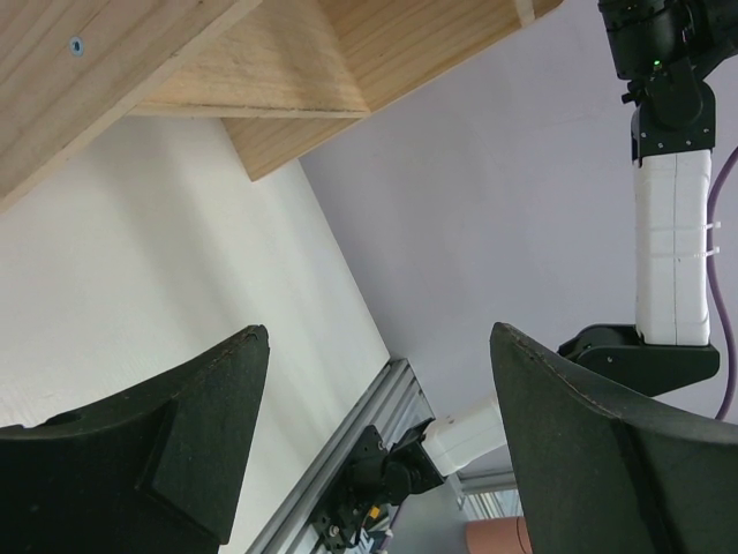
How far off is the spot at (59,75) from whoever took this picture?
0.249 m

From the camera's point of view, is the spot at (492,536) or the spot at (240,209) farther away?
the spot at (492,536)

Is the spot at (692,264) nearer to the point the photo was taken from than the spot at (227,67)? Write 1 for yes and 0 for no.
0

